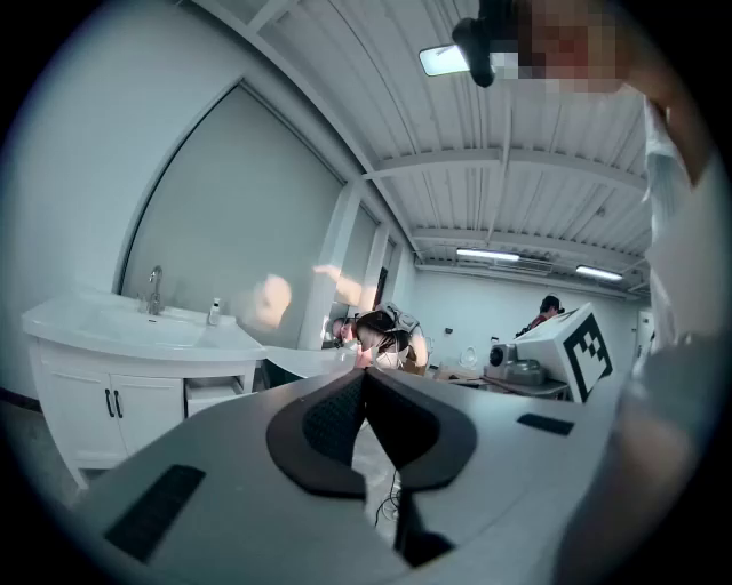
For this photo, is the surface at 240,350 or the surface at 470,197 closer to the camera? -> surface at 240,350
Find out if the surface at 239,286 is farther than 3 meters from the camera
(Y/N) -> N
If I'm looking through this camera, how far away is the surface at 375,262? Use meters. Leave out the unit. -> 2.66
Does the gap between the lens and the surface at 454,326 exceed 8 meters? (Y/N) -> N
